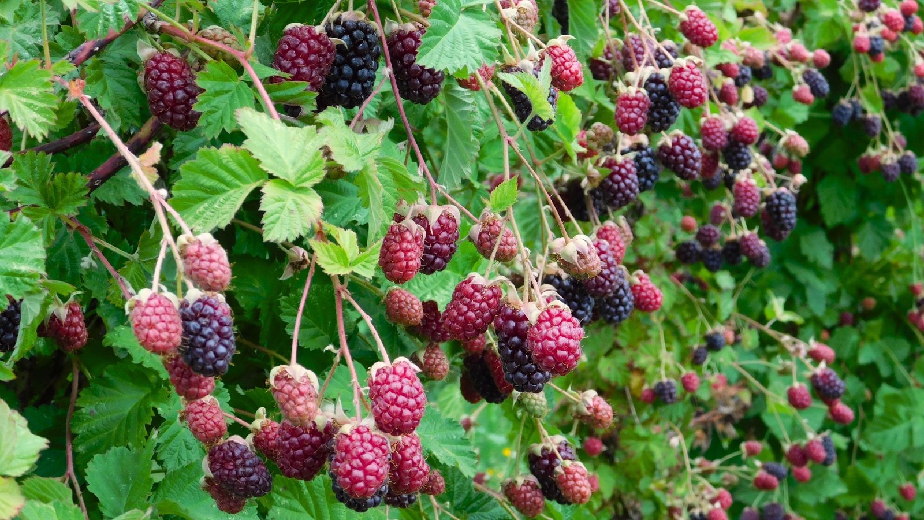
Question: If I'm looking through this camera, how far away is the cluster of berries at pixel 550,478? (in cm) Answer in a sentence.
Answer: The estimated depth of the cluster of berries at pixel 550,478 from the camera is 54 cm.

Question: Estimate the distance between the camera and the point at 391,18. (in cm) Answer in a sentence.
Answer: From the viewpoint of this photo, the point at 391,18 is 48 cm away.

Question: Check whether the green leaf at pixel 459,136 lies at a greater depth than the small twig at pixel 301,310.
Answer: yep

